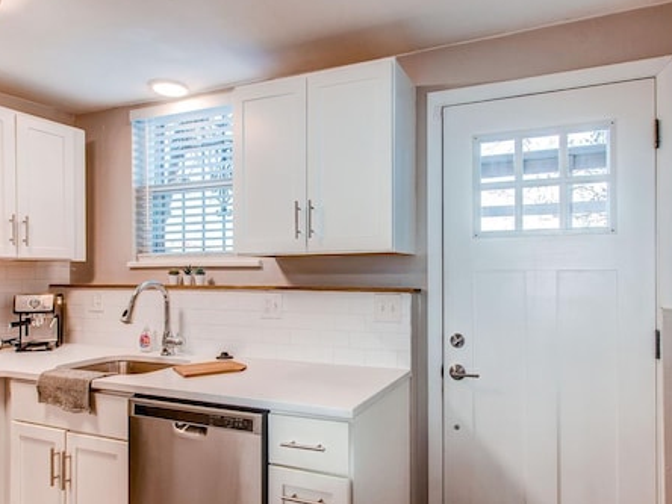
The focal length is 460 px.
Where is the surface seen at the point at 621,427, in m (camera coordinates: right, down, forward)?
(1.15, 0.70, 1.73)

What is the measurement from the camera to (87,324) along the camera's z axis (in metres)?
2.98

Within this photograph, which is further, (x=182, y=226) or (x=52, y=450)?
(x=182, y=226)

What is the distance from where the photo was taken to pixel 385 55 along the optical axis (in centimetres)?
225

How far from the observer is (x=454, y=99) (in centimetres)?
209

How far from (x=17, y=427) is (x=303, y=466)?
1474mm

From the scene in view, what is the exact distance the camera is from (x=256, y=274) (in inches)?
101

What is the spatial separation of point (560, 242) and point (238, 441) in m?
1.47

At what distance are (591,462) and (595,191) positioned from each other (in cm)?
111

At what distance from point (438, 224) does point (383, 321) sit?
51cm

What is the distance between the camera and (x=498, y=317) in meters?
1.96

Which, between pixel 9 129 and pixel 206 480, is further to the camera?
pixel 9 129

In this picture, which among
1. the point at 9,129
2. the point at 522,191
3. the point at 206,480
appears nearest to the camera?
the point at 206,480

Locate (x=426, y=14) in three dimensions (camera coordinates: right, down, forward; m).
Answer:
(0.37, -0.96, 1.90)

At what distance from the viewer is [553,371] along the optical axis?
1.85 meters

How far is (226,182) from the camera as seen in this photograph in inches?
108

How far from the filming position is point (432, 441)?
2.04 m

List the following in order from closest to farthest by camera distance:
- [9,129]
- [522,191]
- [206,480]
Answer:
[206,480] → [522,191] → [9,129]

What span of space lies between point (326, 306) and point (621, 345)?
1303 millimetres

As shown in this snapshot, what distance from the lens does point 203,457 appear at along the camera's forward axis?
1.66 metres

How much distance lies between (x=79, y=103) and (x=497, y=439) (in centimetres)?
307

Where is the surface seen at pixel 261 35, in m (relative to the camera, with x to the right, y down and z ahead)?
(-0.32, -0.95, 2.12)

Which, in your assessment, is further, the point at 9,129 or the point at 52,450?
the point at 9,129
